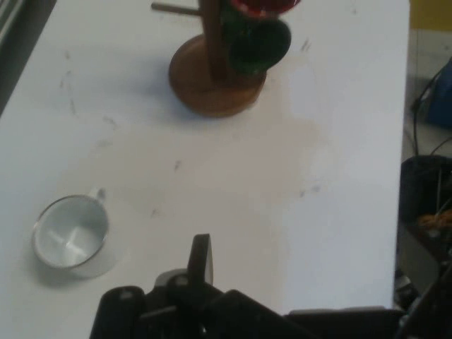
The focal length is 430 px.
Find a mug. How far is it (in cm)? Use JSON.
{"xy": [71, 241], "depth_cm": 56.7}
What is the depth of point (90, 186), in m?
0.601
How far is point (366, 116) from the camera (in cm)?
62.4
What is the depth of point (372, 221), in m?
0.561
